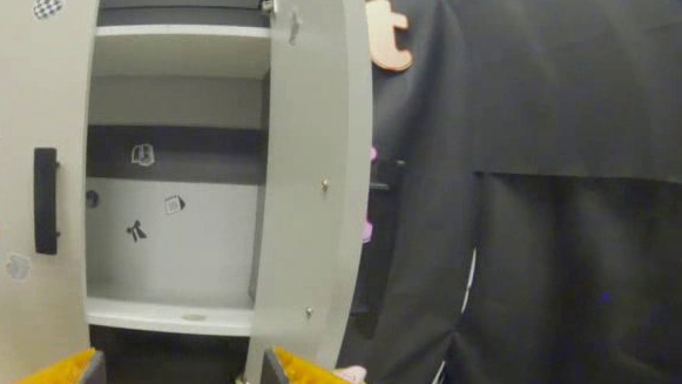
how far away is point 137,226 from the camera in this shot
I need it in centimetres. 71.4cm
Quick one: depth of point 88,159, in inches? 26.0in
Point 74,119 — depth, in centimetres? 37.0cm
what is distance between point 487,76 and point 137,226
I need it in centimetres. 118.1cm
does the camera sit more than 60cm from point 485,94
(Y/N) Y
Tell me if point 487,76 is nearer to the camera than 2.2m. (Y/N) Y
